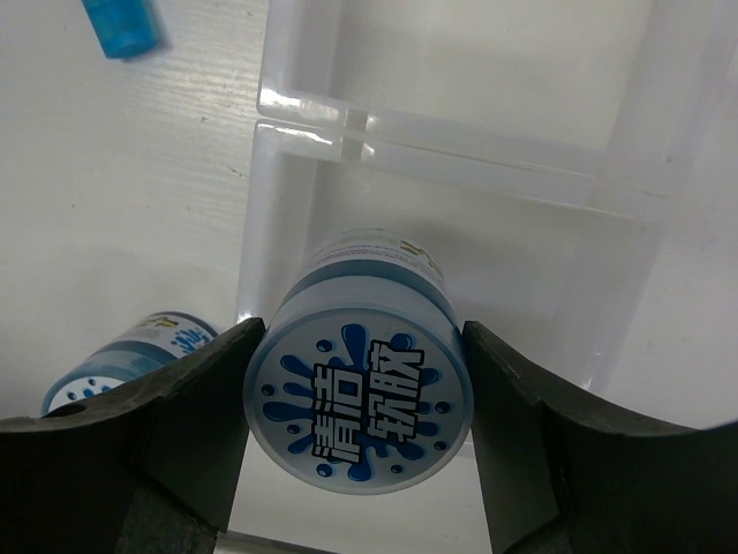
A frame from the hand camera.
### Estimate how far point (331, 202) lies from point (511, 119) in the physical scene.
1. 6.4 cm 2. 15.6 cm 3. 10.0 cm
3

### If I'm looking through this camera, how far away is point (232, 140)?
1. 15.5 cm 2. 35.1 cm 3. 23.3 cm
3

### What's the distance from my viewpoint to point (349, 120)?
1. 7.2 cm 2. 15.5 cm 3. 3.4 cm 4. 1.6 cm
2

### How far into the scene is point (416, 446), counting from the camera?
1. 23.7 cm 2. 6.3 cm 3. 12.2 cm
3

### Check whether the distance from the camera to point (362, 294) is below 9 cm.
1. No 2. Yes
1

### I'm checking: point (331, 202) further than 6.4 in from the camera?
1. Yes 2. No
1

